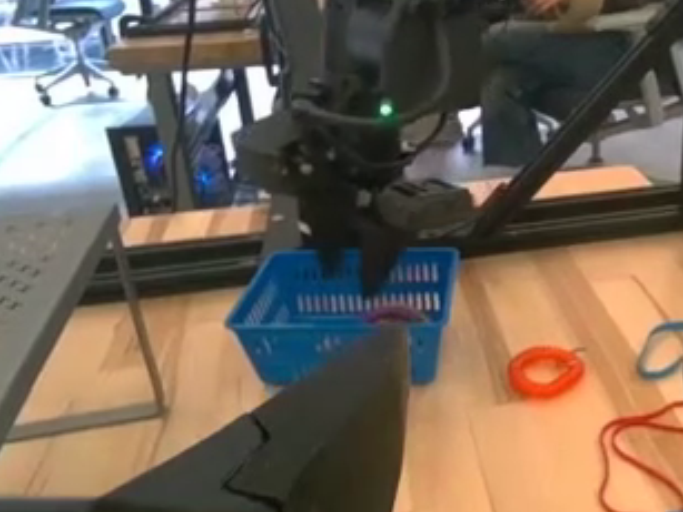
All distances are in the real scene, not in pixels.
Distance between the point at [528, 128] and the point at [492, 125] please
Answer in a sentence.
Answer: They're about 12.0 centimeters apart.
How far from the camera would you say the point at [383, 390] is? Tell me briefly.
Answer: Roughly 8.7 centimeters.
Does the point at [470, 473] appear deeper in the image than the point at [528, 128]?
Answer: no
